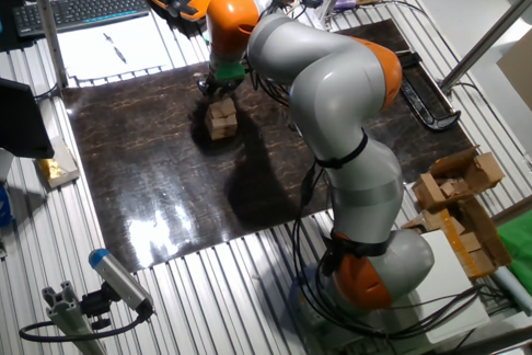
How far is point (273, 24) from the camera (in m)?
1.02
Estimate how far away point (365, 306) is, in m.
0.96
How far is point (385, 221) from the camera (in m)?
0.93
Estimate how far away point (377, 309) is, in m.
0.96
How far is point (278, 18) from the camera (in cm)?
103.2
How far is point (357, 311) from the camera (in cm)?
96.8
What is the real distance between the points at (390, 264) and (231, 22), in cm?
61.4
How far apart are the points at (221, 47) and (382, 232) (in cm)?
57.7
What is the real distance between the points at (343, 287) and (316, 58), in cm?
44.9
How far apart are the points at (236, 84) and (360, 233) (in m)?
0.68
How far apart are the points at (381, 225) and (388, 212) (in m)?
0.03
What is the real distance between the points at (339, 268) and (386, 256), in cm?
9.1
